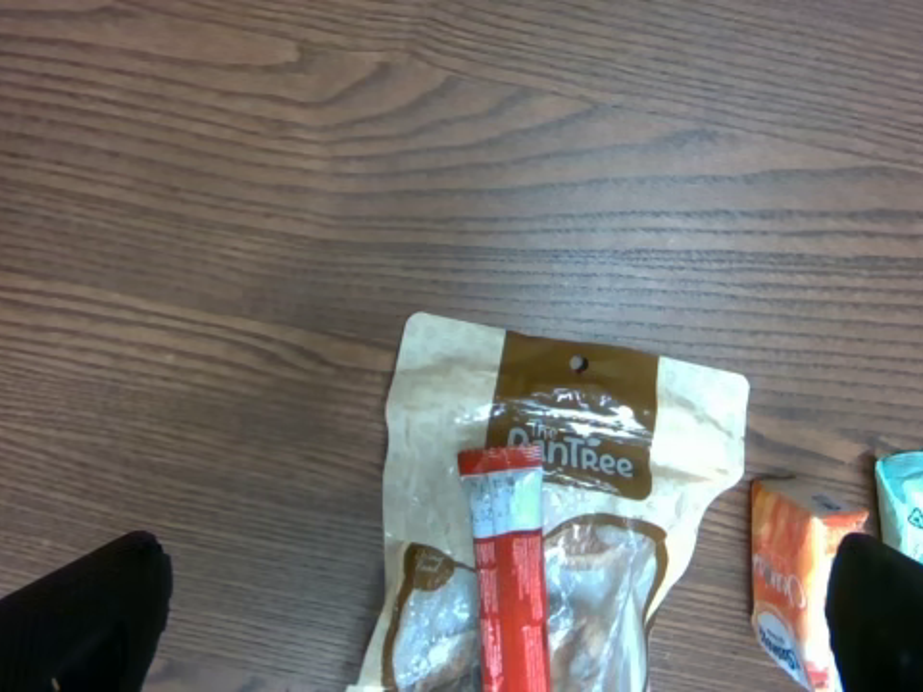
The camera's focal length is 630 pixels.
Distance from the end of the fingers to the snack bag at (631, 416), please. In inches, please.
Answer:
Around 7.1 inches.
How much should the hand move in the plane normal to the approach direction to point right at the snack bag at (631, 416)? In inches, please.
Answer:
Right by 2.3 inches, down by 2.8 inches.
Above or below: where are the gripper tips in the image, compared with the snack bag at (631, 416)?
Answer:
Below.
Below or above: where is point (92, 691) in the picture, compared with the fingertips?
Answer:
Below.
